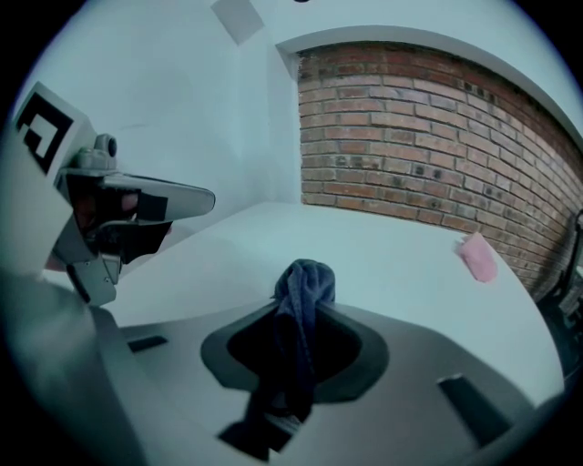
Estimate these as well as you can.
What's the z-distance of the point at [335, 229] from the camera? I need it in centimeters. about 31 centimeters
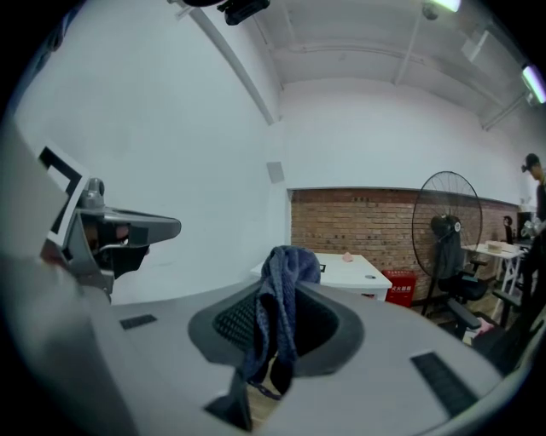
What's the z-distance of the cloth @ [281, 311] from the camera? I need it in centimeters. about 8 centimeters
